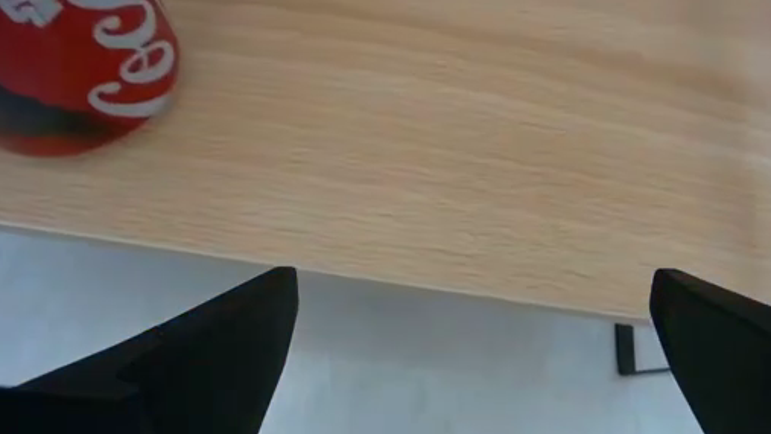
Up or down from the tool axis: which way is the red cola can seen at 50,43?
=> up
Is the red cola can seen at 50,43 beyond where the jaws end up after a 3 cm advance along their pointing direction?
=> no
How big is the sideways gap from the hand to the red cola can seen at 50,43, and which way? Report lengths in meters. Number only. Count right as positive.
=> -0.089
